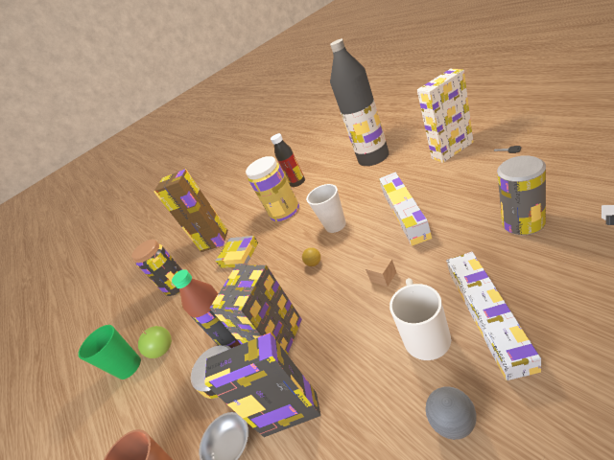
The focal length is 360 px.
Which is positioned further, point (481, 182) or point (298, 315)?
point (481, 182)

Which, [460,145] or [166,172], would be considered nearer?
[460,145]

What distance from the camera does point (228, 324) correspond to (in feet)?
1.891

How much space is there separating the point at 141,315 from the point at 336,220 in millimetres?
517

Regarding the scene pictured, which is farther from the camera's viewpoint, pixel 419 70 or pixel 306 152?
pixel 419 70

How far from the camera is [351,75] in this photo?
837mm

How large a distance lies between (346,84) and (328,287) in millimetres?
473

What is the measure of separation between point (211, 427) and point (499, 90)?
3.517 ft

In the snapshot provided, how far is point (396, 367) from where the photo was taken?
0.534 m

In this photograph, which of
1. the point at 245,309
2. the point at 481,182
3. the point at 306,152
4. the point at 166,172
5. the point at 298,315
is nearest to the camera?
the point at 245,309

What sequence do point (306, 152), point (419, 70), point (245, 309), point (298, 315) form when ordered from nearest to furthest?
point (245, 309), point (298, 315), point (306, 152), point (419, 70)

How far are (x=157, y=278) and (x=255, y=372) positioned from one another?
0.490 metres

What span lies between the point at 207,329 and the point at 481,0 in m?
1.897

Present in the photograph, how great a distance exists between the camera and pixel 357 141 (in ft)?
3.087

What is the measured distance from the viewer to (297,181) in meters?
1.040

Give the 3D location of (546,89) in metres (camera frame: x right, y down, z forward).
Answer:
(0.609, -0.357, 0.927)

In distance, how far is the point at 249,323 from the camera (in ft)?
1.795

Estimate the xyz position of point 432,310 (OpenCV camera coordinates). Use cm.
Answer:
(18.7, 11.9, 54.3)

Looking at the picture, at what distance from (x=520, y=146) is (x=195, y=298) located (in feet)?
2.429

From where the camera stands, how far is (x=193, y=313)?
615 mm

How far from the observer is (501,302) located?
1.669ft

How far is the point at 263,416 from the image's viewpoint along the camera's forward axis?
1.636 feet

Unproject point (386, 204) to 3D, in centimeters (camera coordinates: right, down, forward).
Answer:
(18.0, -5.8, 82.9)
